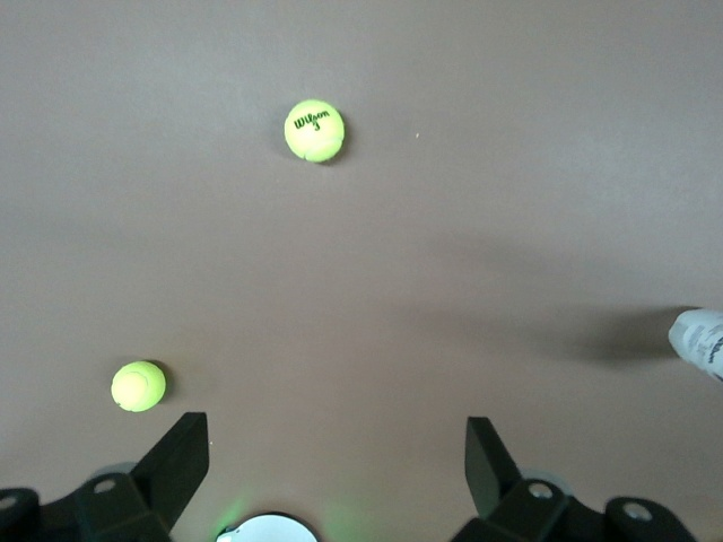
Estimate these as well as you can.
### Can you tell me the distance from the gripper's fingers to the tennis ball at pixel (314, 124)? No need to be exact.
39 centimetres

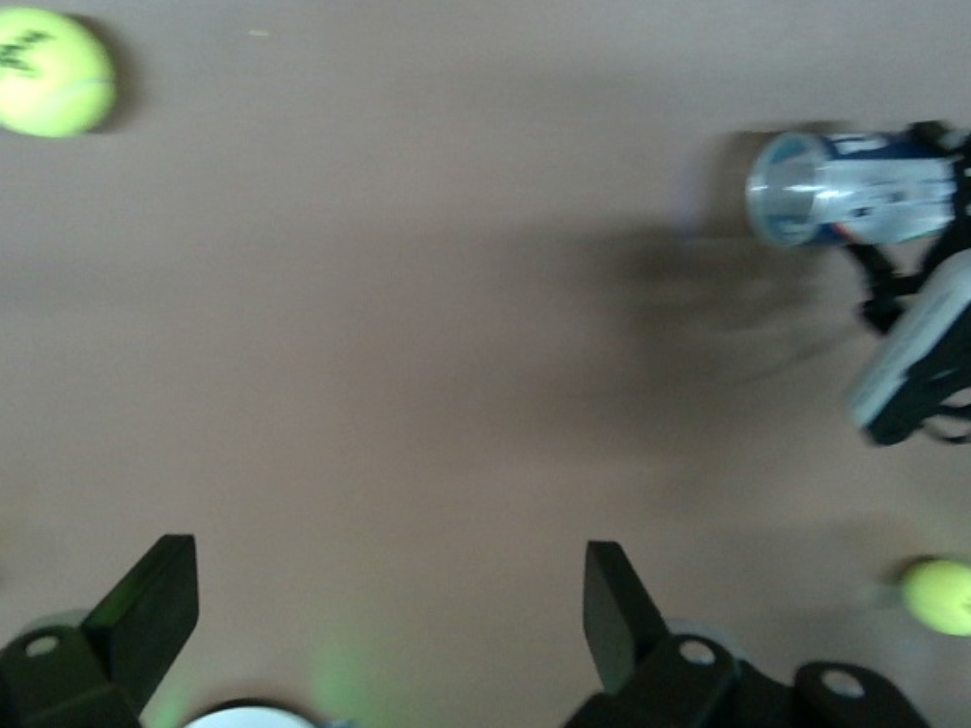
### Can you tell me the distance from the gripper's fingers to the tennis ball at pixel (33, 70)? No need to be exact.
33 centimetres

